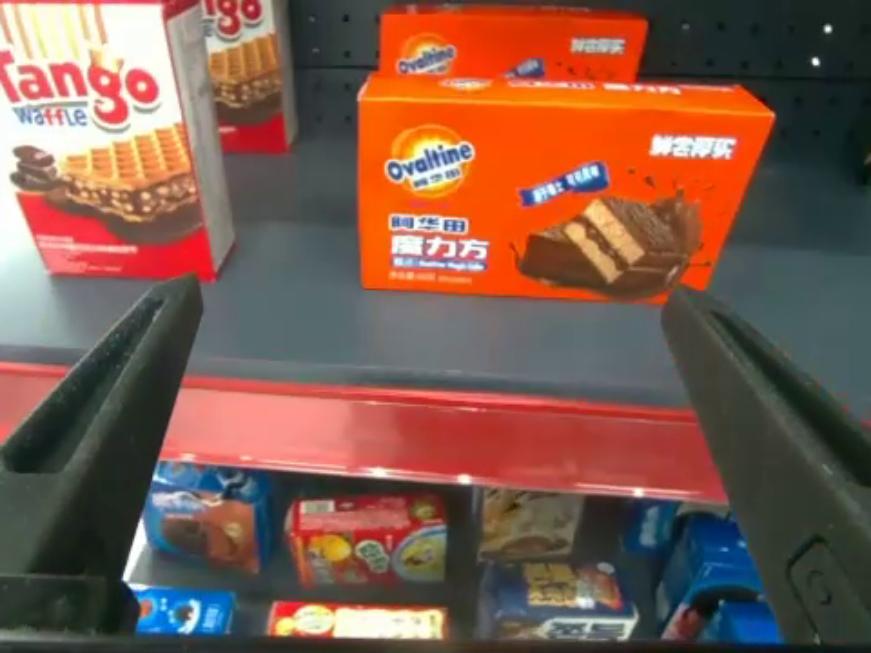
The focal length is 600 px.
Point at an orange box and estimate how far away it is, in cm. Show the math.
Pixel: (552, 189)
Opposite edges: (360, 182), (741, 196)
Size in pixels = √((741 - 360)² + (196 - 182)²) = 381 px
Physical size ≈ 16.6 cm
Distance = focal length · physical size / size in pixels = 600 · 16.6 / 381 = 26.1 cm
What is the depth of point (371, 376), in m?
0.259
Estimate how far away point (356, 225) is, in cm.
35.9
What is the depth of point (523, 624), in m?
0.432
